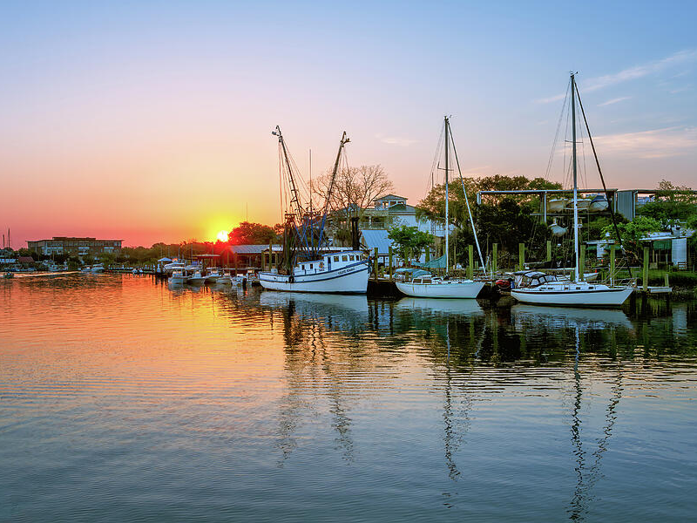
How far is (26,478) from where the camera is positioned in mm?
10480

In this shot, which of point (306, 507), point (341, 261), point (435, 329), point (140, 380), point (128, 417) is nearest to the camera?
point (306, 507)

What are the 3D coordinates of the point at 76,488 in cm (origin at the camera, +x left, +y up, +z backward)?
(452, -377, -995)

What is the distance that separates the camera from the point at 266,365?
21124mm

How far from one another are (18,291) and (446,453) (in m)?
77.8

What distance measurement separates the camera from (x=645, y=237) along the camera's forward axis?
63.2 m

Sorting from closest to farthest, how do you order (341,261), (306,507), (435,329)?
(306,507)
(435,329)
(341,261)

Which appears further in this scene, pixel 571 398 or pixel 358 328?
pixel 358 328

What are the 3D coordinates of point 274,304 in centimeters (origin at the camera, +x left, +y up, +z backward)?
(643, -378, -5226)

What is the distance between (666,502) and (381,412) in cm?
658

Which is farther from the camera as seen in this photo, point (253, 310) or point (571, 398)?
point (253, 310)

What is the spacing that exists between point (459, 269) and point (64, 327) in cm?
3948

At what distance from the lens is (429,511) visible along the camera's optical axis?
896cm

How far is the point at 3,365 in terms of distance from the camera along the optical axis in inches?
847

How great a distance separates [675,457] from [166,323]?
31.1 m

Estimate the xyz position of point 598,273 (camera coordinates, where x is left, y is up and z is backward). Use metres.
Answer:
(-25.21, -1.19, -59.84)

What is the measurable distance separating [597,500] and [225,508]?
5.77 m

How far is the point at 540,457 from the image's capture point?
1109cm

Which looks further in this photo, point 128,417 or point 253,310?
point 253,310

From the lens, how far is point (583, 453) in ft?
37.1

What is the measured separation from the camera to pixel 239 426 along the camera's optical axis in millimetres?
13283

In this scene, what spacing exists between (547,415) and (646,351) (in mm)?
12095

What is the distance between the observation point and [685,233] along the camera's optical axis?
211ft
